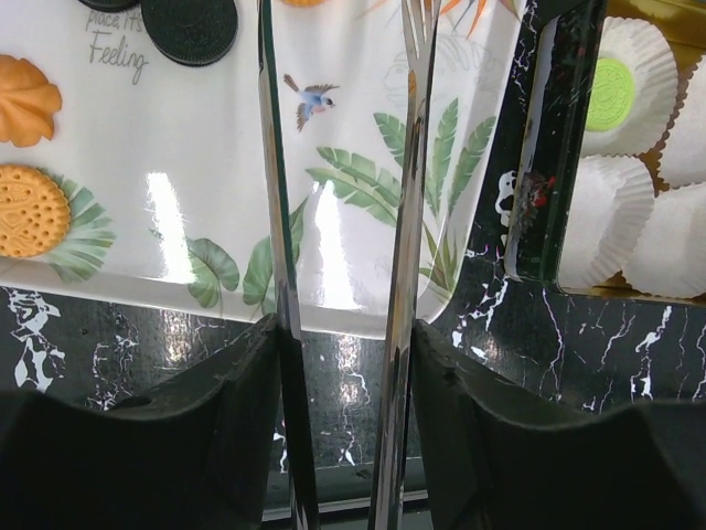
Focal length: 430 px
<question>To push the leaf-print tray at (152, 155) off the farther of the photo's left and right edges, which side of it do I poke, left or right?</question>
<answer>left</answer>
<question>With the camera held level facing north, which way from centre lies the leaf-print tray at (152, 155), east or west?</question>
<answer>west</answer>
<question>If the black cookie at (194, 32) slid sideways at a constant speed, which way, left or right, would get it out of the photo later?</question>
<answer>right</answer>
<question>Suppose the picture is rotated 180 degrees. Which side of the gripper would the black cookie then be on, left or right?</question>
<answer>right</answer>
